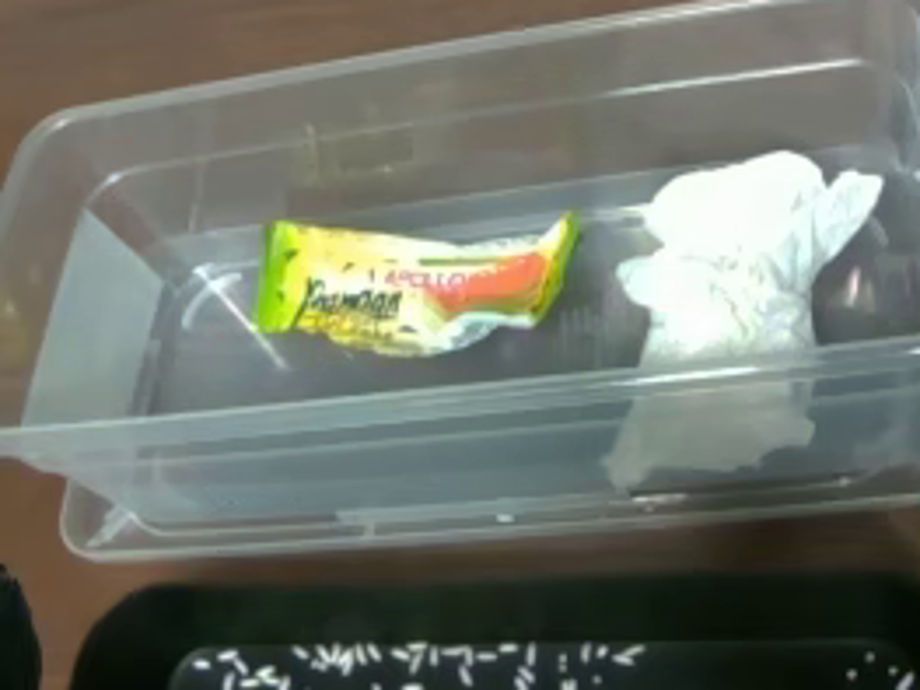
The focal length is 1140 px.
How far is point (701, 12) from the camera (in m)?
0.365
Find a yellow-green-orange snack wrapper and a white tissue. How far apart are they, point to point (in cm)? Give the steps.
Yellow-green-orange snack wrapper: at (397, 295), depth ~ 42.6 cm
White tissue: at (753, 218), depth ~ 39.5 cm
Difference in the image plane ~ 13.1 cm
Depth difference = 42.6 - 39.5 = 3.1 cm
Total distance = sqrt(difference in the image plane**2 + depth difference**2) = sqrt(13.1**2 + 3.1**2) = 13.5 cm
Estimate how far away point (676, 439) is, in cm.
33.6
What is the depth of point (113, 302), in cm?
42.9
